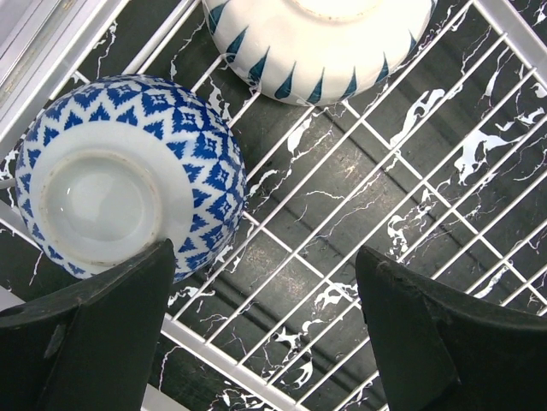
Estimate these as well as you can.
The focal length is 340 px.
Operator: Pulling the blue zigzag bowl located at x=130, y=163 toward the side edge of the photo it's closest to: right or left?
Robot: left
Operator: Does the blue zigzag bowl located at x=130, y=163 come after or before the image centre in a right-to-left scan?
Robot: after
